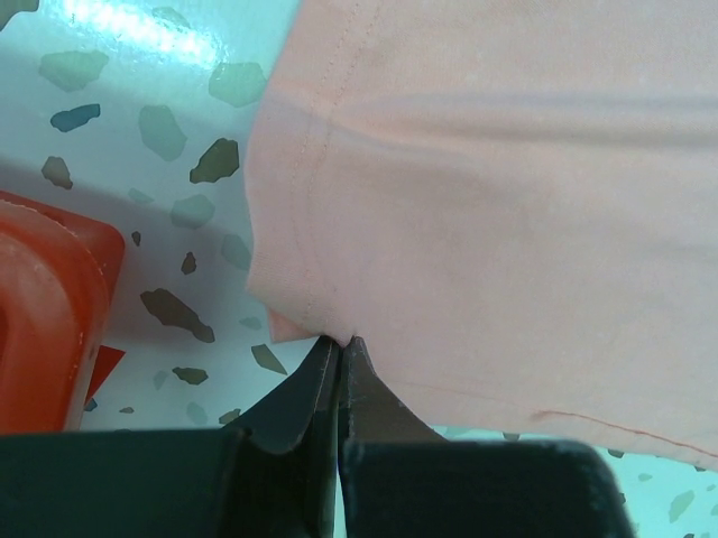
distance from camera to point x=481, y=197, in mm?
171 mm

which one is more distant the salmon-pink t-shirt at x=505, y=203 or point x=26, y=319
the salmon-pink t-shirt at x=505, y=203

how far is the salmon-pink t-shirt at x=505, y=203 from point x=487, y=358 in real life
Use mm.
69 mm

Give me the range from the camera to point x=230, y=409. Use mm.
182 mm

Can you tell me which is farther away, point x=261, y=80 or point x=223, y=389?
point x=223, y=389

